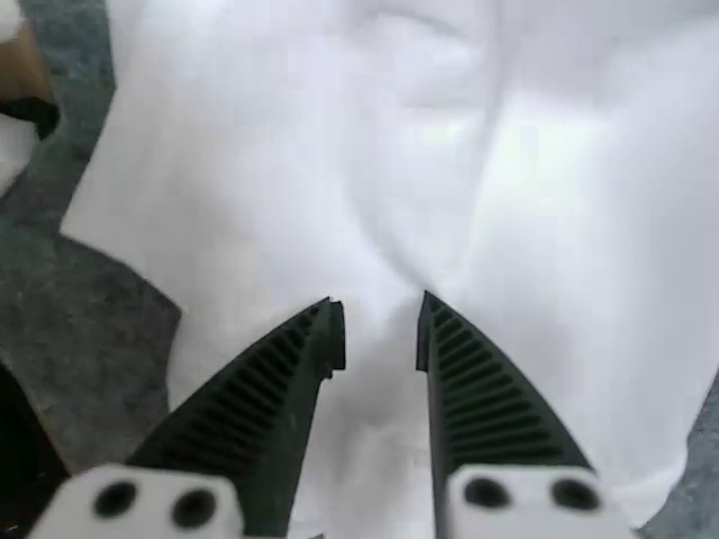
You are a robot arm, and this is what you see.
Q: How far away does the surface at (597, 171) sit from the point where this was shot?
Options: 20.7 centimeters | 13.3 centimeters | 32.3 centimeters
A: 13.3 centimeters
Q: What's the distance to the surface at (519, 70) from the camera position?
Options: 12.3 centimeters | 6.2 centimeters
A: 12.3 centimeters
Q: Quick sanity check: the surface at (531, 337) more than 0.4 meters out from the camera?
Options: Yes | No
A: No
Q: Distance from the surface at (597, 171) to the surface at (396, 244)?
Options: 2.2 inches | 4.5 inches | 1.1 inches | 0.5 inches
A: 2.2 inches
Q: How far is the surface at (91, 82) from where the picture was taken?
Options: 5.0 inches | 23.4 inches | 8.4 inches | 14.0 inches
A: 5.0 inches
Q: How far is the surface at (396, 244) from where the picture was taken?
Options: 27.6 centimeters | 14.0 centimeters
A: 14.0 centimeters
